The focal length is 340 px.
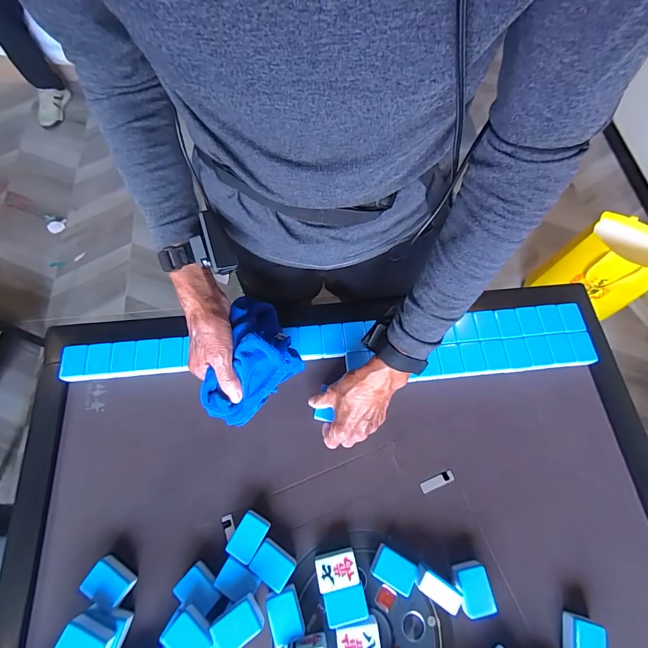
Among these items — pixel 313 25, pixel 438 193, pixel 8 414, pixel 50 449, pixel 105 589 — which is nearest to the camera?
pixel 313 25

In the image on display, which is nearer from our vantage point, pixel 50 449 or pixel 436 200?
pixel 436 200

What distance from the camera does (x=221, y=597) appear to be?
439 mm

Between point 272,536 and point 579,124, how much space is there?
555mm

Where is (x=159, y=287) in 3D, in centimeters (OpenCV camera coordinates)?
(-74.3, -16.6, 154.5)

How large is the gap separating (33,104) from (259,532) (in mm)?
2650

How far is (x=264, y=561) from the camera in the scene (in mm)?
451

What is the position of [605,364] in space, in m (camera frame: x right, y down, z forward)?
(0.478, 0.070, 0.577)

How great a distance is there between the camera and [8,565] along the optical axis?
1.489ft

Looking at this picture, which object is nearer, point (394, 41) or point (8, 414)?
point (394, 41)

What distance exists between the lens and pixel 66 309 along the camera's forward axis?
59.32 inches

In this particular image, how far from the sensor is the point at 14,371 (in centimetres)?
140.6

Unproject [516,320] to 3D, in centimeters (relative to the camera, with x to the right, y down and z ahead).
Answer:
(33.2, -0.5, 58.4)

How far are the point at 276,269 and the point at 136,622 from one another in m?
0.499

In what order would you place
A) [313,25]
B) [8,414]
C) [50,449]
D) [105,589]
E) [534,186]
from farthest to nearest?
[8,414]
[50,449]
[105,589]
[534,186]
[313,25]

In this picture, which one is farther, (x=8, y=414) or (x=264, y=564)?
(x=8, y=414)

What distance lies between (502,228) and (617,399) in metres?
0.471

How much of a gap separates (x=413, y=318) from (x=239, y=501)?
0.367 meters

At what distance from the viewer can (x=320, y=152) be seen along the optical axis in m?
0.282

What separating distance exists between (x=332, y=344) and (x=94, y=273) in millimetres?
1512

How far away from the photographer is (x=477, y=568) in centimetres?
45.3

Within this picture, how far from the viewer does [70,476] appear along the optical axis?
1.657 feet

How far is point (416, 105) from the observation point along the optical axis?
0.223 metres
